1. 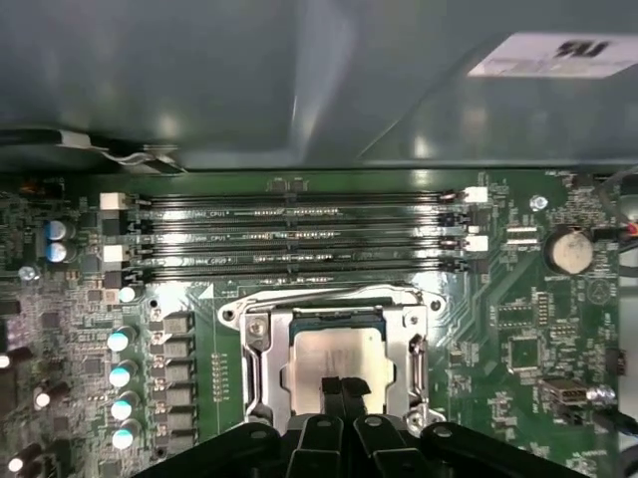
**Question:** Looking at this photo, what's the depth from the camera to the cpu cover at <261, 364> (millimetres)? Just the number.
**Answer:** 171

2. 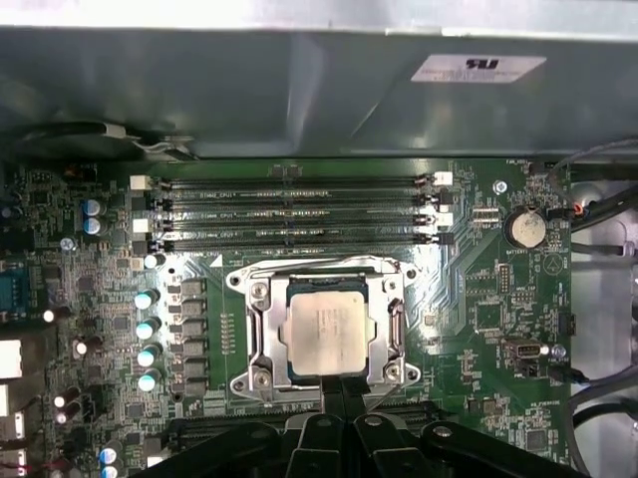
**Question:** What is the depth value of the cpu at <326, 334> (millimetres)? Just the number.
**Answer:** 203

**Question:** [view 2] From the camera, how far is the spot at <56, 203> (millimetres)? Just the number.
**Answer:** 196

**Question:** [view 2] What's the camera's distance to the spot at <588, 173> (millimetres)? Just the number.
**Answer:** 240

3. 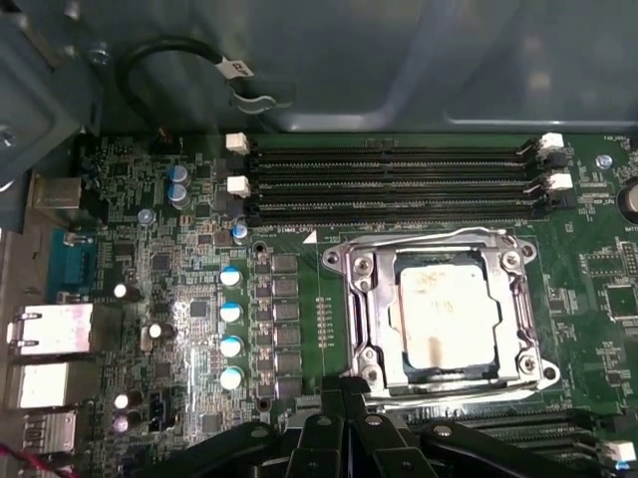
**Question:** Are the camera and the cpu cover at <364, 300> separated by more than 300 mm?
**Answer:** no

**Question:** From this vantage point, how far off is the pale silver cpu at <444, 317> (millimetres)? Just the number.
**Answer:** 169

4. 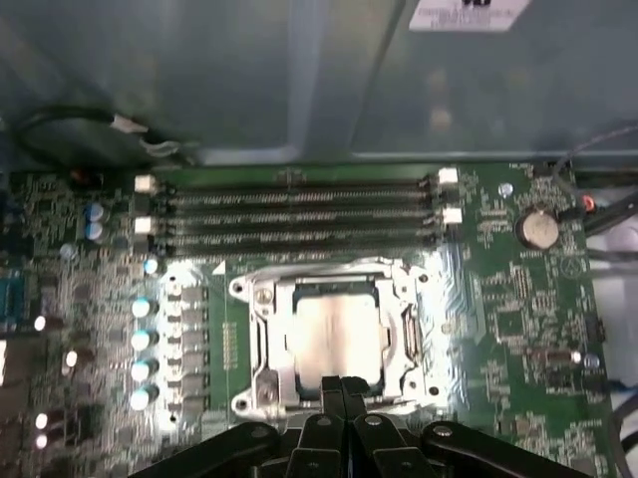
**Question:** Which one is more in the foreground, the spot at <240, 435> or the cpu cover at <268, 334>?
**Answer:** spot at <240, 435>

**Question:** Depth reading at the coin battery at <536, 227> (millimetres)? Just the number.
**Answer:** 209

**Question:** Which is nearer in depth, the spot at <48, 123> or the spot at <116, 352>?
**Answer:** spot at <48, 123>

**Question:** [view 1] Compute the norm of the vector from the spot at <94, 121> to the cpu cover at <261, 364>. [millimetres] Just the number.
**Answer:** 112

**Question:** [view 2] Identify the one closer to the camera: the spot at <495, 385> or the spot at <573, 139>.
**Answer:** spot at <573, 139>

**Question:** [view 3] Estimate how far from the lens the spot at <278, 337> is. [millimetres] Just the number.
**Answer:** 162

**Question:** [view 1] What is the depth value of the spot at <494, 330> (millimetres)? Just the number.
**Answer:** 187

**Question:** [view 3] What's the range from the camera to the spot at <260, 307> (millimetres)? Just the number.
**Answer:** 170

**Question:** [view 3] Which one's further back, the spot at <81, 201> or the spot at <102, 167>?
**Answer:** spot at <102, 167>

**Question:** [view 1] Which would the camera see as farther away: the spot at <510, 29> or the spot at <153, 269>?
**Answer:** spot at <153, 269>

